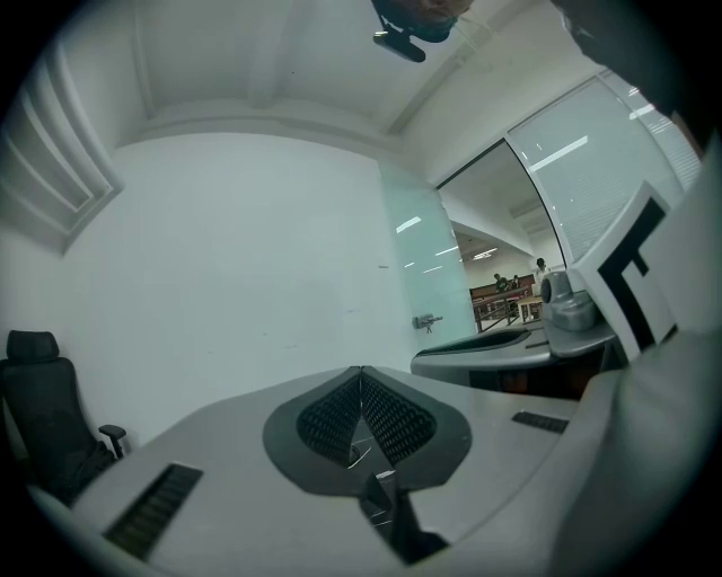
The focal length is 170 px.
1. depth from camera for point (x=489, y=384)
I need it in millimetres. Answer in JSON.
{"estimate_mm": 70}
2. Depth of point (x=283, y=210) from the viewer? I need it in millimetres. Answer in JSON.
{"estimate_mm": 904}
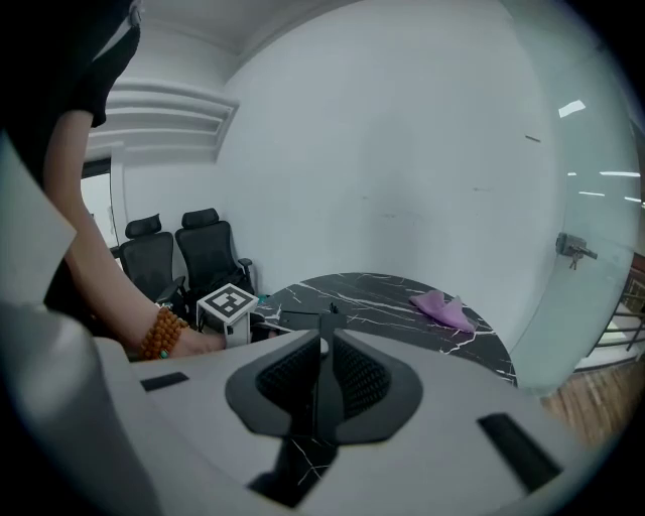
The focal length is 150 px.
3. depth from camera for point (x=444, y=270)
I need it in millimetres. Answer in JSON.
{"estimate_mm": 575}
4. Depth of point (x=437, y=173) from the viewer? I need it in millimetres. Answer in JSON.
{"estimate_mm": 483}
